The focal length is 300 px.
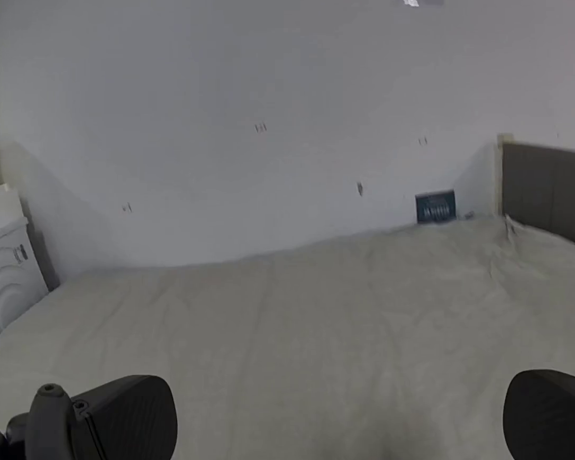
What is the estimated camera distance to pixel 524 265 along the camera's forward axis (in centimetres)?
62.1

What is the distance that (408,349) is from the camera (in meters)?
0.51

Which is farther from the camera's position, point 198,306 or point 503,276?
point 198,306

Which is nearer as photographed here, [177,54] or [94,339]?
[94,339]

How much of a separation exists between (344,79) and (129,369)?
1.12 metres

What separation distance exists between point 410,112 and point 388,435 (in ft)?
3.48

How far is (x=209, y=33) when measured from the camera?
980mm

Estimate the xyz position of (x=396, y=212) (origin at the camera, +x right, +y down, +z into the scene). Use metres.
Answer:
(0.434, -0.071, 1.147)

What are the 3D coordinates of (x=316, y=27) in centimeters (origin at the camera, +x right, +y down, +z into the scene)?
(7.8, -75.1, 95.3)

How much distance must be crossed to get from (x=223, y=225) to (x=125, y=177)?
485mm

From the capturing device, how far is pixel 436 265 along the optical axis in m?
0.77

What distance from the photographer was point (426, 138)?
3.447 ft

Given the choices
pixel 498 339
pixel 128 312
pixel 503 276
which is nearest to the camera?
pixel 498 339

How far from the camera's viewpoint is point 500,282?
60.2 centimetres

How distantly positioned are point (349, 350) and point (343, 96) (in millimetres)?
879

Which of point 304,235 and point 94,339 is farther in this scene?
point 304,235

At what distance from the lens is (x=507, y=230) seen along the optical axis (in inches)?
32.36

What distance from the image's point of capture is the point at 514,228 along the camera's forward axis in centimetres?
78.4

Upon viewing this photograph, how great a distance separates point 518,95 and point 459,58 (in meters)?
0.33

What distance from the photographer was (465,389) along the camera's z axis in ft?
1.24

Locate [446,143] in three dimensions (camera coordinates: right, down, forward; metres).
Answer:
(0.621, -0.350, 1.049)

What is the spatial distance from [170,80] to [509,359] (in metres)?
1.34

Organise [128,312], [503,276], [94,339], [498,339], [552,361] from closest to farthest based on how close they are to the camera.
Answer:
[552,361] < [498,339] < [503,276] < [94,339] < [128,312]
